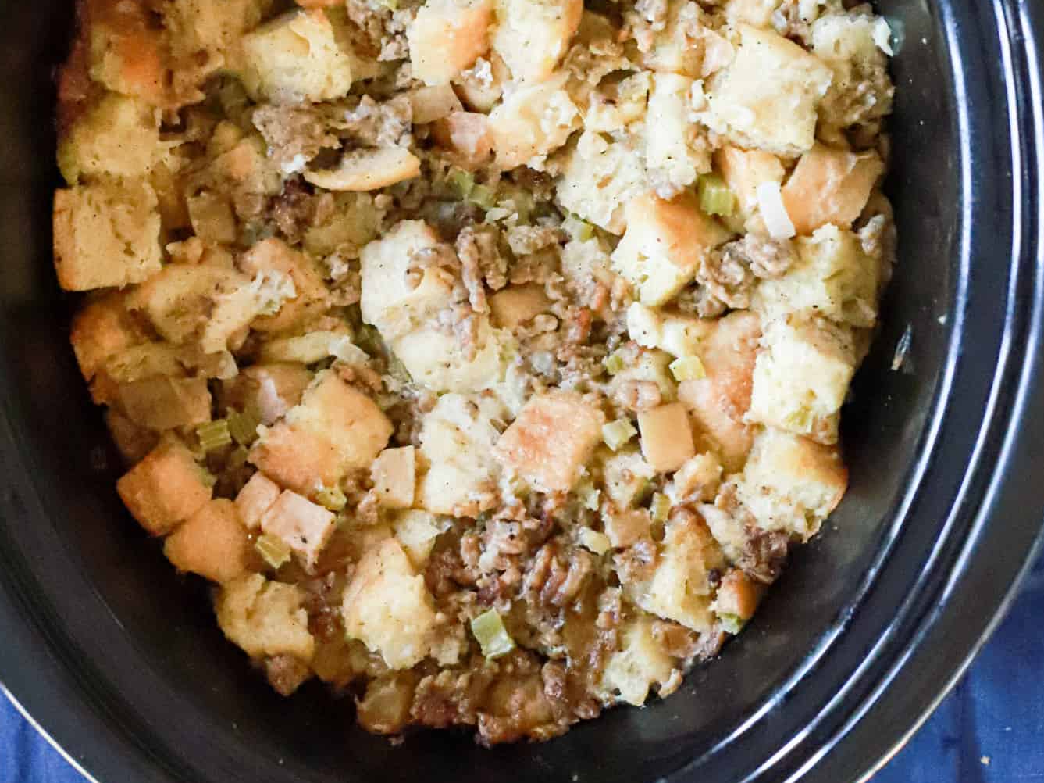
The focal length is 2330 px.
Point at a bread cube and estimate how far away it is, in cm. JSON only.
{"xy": [723, 385], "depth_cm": 54.3}
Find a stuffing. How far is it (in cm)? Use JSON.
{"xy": [475, 191], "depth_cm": 55.8}
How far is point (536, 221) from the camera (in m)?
0.56
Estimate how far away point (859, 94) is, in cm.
53.4
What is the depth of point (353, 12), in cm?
54.6
